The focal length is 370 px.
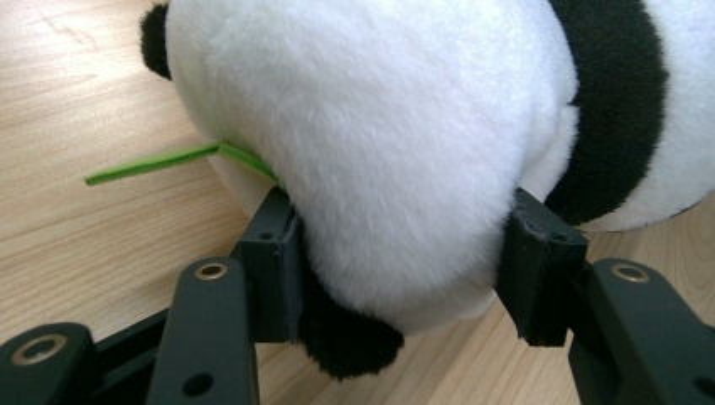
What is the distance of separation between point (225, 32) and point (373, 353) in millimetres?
86

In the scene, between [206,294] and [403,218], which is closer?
[206,294]

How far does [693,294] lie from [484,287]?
0.200 m

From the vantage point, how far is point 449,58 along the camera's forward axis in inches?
3.39

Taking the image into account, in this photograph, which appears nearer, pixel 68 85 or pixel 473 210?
pixel 473 210

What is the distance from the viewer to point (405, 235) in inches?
3.58

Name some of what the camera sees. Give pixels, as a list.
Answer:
- green strip (159, 164)

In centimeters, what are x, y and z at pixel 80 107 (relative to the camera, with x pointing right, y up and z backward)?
(-12.3, 4.2, -16.0)

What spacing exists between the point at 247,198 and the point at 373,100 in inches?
2.10

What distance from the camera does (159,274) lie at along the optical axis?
129mm

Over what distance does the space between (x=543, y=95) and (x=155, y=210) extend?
13.9cm

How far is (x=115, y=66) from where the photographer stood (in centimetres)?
18.1

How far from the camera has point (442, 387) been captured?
134mm

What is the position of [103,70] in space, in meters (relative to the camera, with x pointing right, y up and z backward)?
(-0.124, 0.065, -0.177)

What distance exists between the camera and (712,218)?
0.855ft

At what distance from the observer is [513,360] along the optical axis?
0.149 meters

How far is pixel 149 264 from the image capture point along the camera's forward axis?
0.129 m

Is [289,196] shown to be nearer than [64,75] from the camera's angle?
Yes
